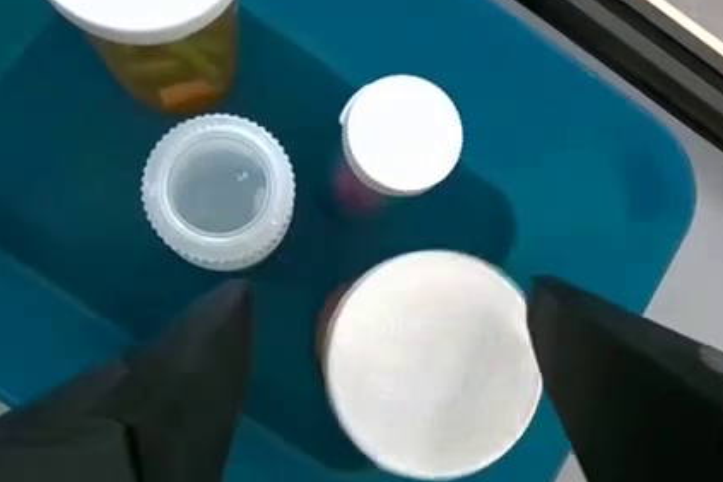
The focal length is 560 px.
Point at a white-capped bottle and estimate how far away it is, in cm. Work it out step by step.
Position in the image: (429, 361)
Edges: (406, 255), (453, 478)
Size in pixels = sqrt((453 - 406)**2 + (478 - 255)**2) = 228 px
Actual size ~ 4.6 cm
Distance = focal length * actual size / size in pixels = 560 * 4.6 / 228 = 11.3 cm
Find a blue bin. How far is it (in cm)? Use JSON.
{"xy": [609, 200], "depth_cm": 14.3}
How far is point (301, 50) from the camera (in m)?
0.184
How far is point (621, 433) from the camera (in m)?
0.080
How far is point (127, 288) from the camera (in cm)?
16.6
